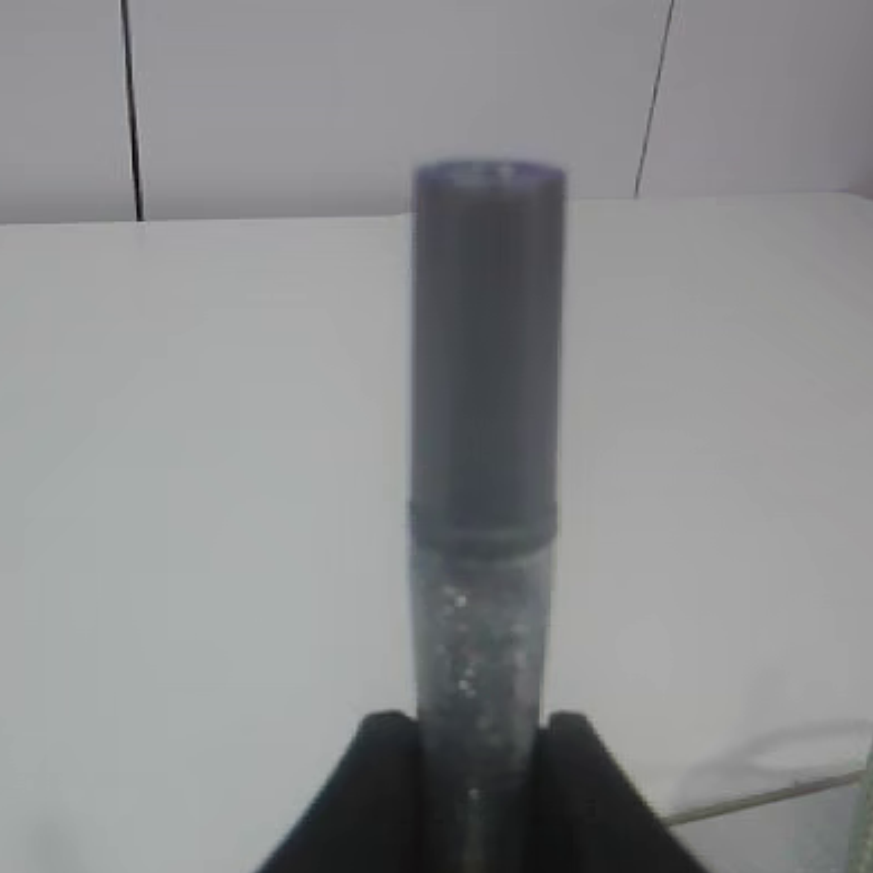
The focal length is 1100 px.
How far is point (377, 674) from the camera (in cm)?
41.4
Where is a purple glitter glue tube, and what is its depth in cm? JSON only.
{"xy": [489, 562], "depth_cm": 9.8}
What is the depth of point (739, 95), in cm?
87.4
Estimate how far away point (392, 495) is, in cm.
51.4
